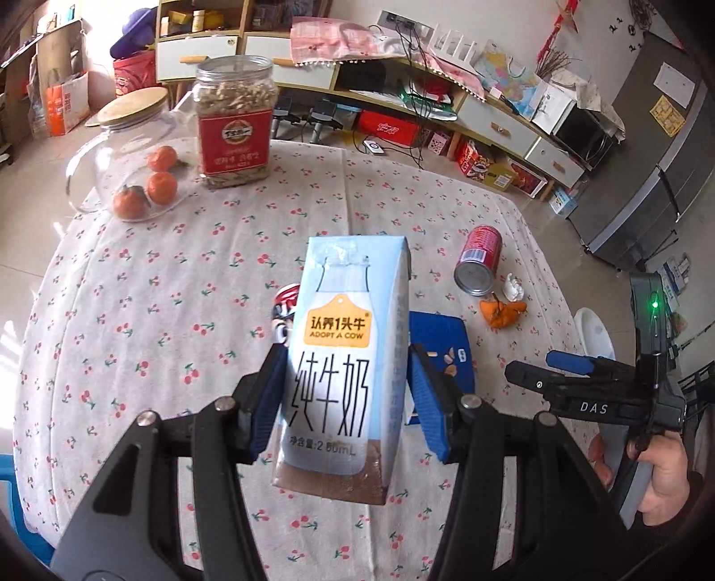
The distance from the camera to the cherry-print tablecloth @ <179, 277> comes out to 22.5 centimetres.
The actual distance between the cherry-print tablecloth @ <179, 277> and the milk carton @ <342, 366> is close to 20.2 centimetres.
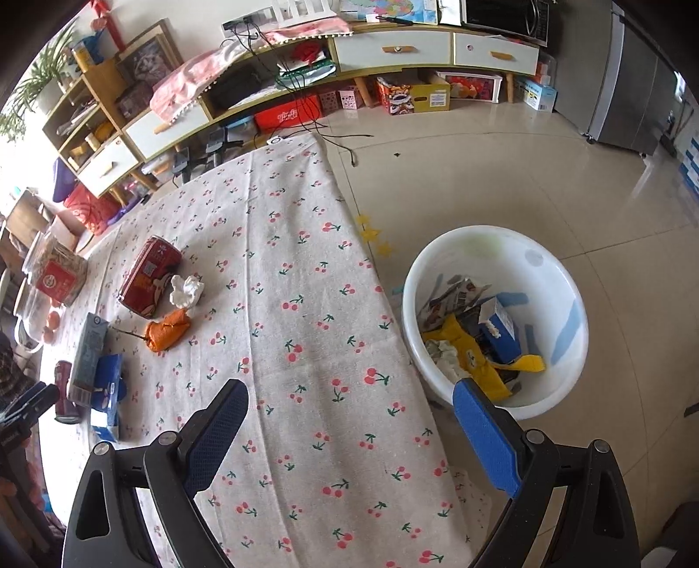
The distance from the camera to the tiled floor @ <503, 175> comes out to 67.4 centimetres.
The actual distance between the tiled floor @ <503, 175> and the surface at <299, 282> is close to 78.8 centimetres.
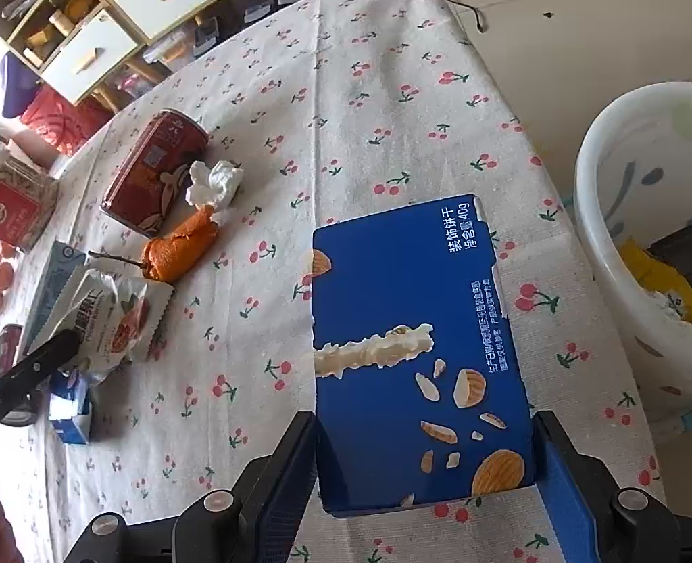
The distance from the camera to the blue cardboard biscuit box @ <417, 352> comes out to 11.0 centimetres.
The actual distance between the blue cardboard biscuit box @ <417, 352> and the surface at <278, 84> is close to 26.4 centimetres.
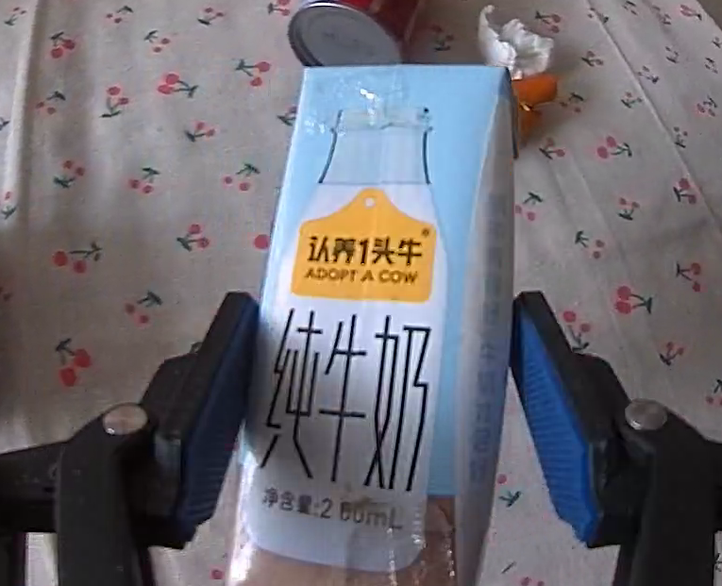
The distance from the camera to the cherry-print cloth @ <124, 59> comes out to 23.7 centimetres.
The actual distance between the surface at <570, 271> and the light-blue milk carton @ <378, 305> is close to 14.3 centimetres.
